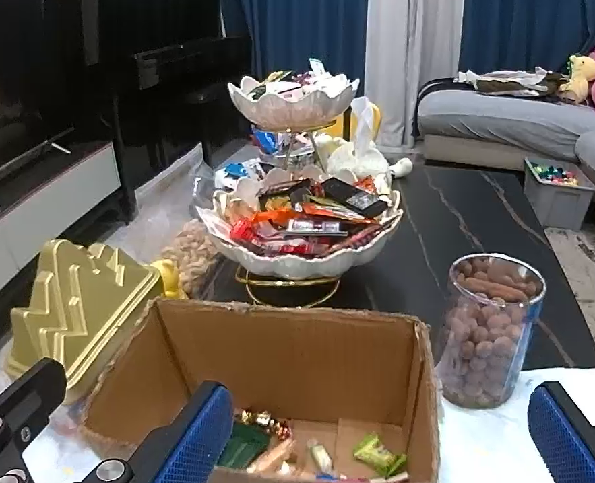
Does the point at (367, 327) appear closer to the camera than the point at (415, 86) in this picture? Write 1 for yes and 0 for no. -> 1
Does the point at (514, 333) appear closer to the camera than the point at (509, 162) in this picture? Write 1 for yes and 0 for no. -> 1
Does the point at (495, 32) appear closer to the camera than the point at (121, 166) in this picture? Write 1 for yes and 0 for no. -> 0
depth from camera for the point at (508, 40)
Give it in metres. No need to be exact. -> ~2.1 m
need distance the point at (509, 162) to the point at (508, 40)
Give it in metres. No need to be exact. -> ~1.0 m
